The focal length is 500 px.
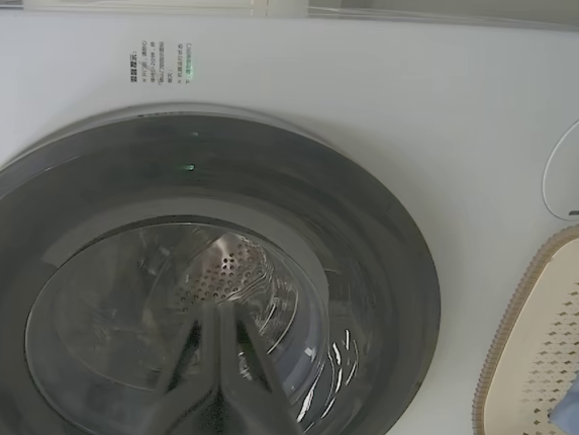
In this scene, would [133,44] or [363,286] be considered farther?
[363,286]

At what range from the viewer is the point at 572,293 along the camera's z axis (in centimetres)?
51.3

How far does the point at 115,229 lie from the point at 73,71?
4.85 inches

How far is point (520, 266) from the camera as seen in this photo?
21.14 inches

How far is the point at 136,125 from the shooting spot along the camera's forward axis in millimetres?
341

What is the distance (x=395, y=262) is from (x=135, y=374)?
299 millimetres

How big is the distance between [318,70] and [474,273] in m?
0.257

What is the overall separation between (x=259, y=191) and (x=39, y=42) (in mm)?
195

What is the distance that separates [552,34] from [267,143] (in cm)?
25.8

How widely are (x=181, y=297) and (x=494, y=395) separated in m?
0.350

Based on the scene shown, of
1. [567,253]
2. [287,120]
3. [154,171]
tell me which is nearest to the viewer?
[154,171]

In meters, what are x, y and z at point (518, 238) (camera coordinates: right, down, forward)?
(0.216, 0.022, 0.522)

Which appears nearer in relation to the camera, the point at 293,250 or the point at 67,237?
the point at 67,237

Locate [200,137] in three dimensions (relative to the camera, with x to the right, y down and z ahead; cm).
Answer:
(-6.4, -5.7, 35.6)

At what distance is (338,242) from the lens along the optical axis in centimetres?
43.3

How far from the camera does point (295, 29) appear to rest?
40.0 centimetres

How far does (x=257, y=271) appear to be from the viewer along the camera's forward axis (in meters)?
0.516

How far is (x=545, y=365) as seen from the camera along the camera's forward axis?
1.797 feet

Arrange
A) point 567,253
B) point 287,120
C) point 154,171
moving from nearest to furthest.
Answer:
1. point 154,171
2. point 287,120
3. point 567,253

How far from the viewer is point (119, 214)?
38.5 cm

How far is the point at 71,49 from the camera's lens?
36.3 centimetres

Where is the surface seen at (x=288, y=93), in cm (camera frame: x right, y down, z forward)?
(-0.3, -9.7, 41.6)

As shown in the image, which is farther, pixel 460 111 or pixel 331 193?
pixel 460 111
